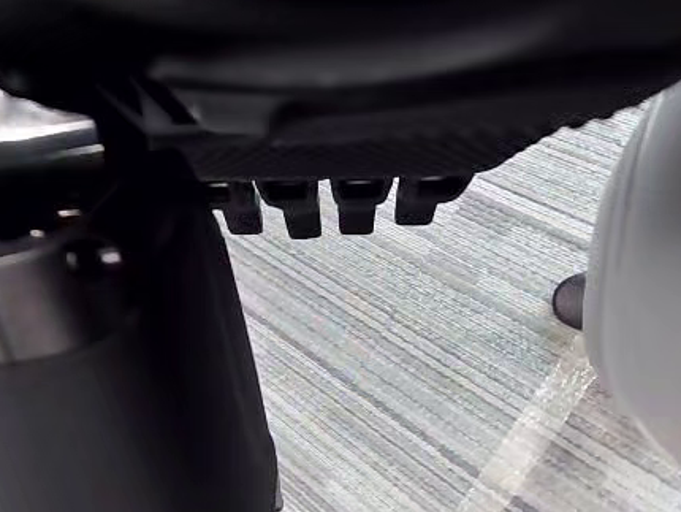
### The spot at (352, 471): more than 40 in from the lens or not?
no

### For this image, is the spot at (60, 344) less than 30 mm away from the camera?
no

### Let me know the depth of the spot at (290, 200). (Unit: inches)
Looks like 5.3 in.

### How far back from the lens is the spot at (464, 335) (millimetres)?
Its depth is about 570 mm.

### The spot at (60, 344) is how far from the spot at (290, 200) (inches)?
roughly 3.6 in

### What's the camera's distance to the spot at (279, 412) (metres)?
About 0.630 m.

